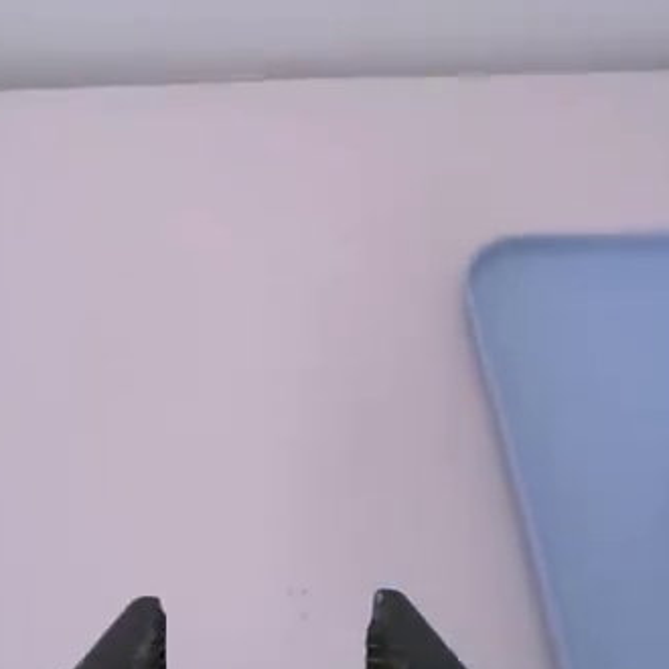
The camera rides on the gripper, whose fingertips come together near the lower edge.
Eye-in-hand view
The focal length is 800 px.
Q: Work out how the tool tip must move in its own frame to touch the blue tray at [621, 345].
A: 159 millimetres right, 83 millimetres down, 253 millimetres forward
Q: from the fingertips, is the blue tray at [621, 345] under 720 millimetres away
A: yes
